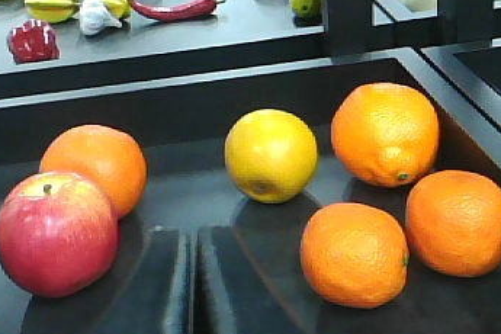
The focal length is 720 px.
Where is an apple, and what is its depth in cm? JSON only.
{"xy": [55, 225], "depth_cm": 53.1}
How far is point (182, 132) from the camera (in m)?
0.794
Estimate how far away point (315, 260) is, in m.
0.494
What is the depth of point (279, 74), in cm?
77.1
